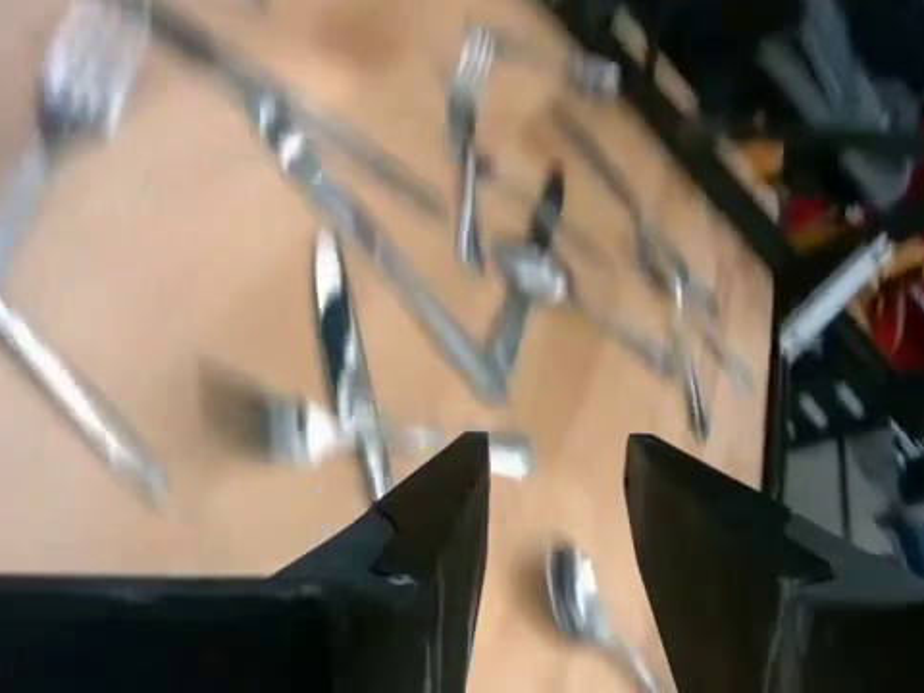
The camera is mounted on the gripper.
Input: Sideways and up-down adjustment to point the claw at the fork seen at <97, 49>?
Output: Adjust 0.187 meters to the left and 0.090 meters up.
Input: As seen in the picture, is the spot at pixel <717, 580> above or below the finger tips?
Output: In the picture, the spot at pixel <717, 580> is below the finger tips.
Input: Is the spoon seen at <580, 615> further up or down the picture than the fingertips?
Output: In the picture, the spoon seen at <580, 615> appears further down.
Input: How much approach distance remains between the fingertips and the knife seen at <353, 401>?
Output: Approximately 0.171 meters.
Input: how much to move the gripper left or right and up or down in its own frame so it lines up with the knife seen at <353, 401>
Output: To line the gripper up with the knife seen at <353, 401> in its own frame, it should move 0.071 meters to the left and 0.066 meters down.
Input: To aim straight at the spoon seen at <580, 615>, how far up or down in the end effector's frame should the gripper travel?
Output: Jog 0.171 meters down.
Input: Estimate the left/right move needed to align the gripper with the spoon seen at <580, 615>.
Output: Just about 0.038 meters to the right.
